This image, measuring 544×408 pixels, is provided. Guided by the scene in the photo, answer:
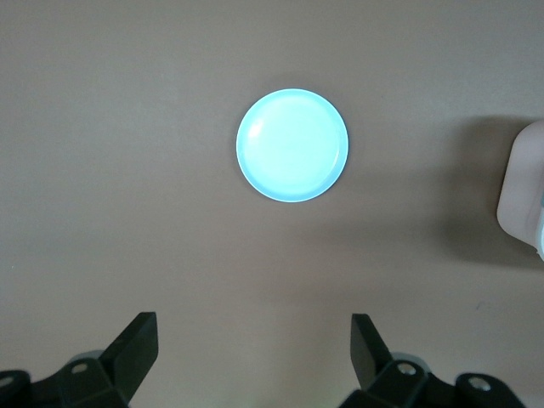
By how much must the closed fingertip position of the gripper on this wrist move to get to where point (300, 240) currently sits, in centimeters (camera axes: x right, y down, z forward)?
(5.7, -0.2, 43.2)

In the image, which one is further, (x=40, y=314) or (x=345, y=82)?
(x=40, y=314)

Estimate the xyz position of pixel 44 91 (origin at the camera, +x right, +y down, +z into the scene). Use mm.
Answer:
(-398, -201, 564)

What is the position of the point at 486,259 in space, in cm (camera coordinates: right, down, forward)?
(38.2, 9.4, 58.9)

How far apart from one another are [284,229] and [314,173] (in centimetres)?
11.3

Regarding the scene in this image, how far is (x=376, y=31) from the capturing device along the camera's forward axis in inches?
20.78

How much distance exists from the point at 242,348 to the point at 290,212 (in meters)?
0.286

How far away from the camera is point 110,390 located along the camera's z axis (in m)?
0.088

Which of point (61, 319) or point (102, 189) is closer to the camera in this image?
point (102, 189)

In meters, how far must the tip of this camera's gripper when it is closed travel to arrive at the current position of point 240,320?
0.492

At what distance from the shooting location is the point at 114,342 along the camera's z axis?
122 mm

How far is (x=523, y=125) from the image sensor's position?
545 millimetres

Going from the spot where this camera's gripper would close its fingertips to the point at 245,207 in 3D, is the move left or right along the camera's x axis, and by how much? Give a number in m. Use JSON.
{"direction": "left", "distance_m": 0.042}

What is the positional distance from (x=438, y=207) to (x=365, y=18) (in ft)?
1.113

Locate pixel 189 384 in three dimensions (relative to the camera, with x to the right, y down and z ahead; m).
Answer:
(-0.171, 0.357, 0.660)

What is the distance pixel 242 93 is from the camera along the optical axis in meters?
0.553

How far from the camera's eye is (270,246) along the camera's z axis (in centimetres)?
60.0

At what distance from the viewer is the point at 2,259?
24.58 inches

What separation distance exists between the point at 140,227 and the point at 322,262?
1.113ft

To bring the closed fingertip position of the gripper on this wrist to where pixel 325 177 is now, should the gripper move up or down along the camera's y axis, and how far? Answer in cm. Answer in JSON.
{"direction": "up", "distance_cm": 11.4}

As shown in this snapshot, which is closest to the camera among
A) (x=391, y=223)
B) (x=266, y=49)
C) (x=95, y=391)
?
(x=95, y=391)

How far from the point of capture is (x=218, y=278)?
615 mm

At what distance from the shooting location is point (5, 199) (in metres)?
0.602

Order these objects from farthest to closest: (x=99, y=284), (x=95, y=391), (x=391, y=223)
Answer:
(x=99, y=284) > (x=391, y=223) > (x=95, y=391)

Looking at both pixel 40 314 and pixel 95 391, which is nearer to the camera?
pixel 95 391

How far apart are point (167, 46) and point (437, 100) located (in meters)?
0.457

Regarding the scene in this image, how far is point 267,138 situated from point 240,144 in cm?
4.7
